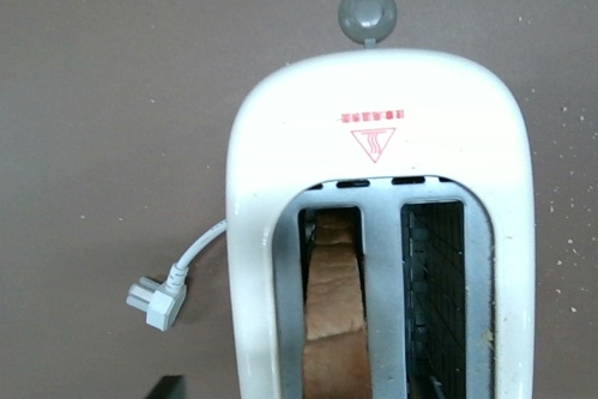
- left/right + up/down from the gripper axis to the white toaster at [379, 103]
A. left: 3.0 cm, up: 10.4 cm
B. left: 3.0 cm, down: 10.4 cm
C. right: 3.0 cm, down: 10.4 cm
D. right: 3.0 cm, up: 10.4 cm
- D.
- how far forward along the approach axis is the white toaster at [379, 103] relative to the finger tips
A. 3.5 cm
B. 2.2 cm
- B.
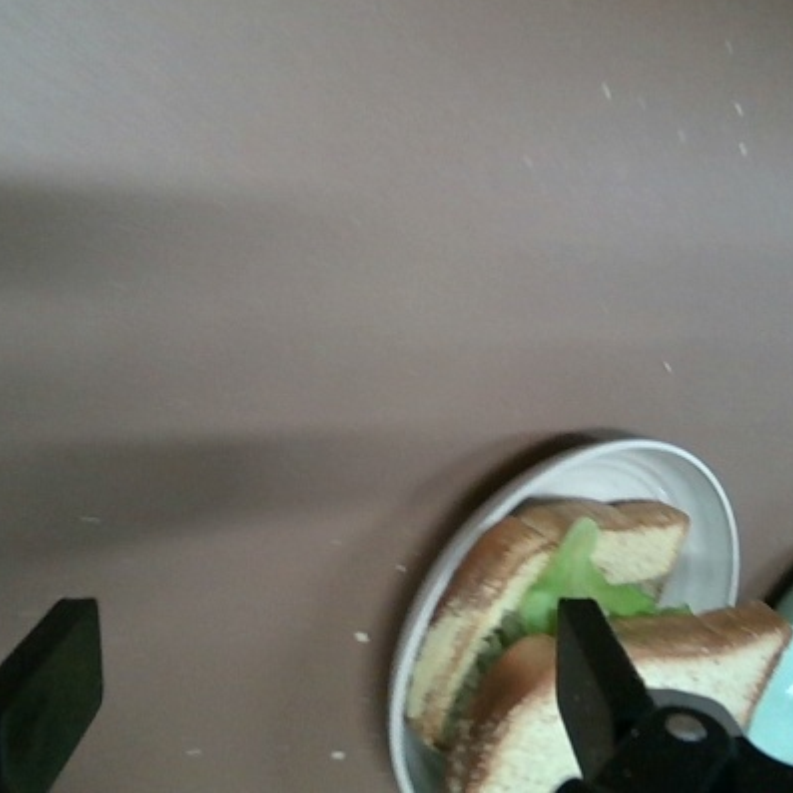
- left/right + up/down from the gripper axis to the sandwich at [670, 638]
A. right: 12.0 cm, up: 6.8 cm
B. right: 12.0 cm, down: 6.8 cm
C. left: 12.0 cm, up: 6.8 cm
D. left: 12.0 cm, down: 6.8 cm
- B.
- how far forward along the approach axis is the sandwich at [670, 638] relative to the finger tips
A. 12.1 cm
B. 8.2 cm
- A.
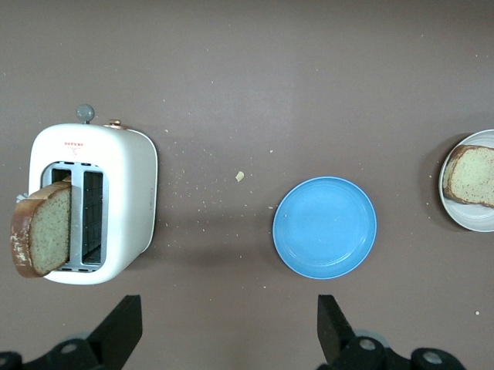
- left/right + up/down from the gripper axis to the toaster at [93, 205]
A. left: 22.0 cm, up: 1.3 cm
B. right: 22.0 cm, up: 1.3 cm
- A.
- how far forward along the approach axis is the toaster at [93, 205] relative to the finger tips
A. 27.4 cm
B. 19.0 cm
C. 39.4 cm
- A.
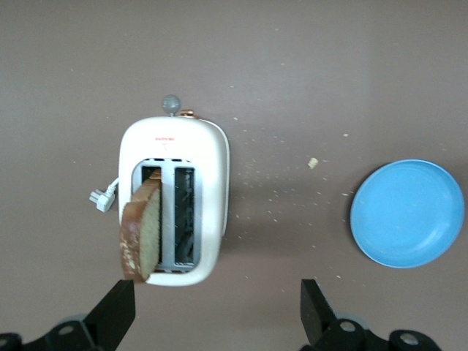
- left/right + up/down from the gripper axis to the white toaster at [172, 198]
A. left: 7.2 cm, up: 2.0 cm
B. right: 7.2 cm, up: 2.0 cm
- A.
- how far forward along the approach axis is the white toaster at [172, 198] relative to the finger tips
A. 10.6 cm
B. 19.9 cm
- B.
